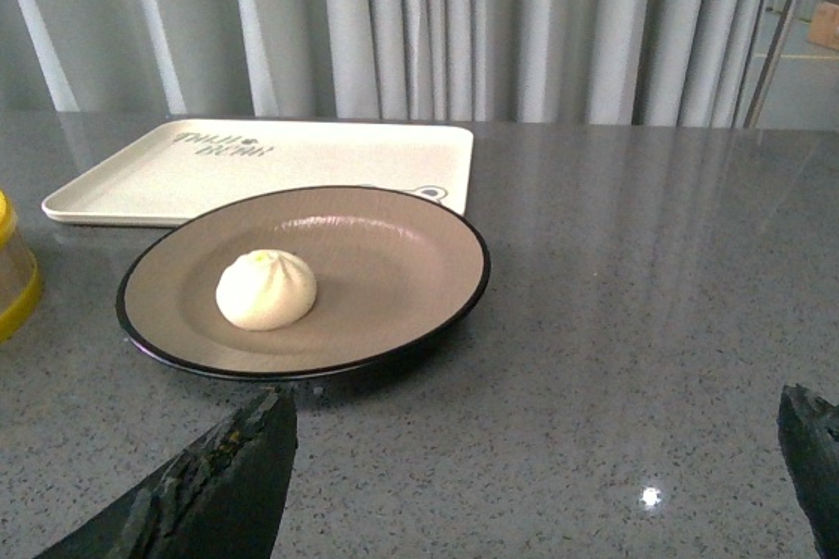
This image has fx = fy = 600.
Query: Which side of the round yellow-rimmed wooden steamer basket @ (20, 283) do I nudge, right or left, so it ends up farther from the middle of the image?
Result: Right
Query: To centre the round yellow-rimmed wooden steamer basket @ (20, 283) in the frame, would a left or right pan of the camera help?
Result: Left
